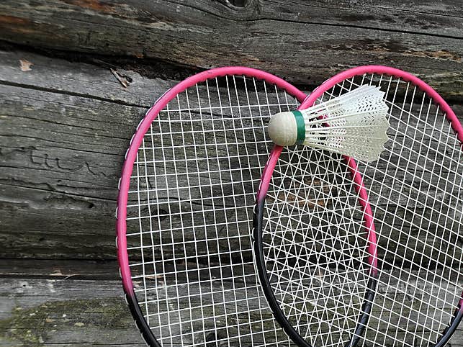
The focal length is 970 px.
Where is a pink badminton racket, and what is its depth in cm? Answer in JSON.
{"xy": [371, 236], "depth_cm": 71.1}
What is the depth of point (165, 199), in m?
0.678
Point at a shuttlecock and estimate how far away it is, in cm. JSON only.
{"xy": [338, 125], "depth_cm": 66.9}
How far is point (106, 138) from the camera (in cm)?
66.6
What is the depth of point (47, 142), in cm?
65.2
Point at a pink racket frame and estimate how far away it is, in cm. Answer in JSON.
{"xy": [370, 219], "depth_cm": 71.2}
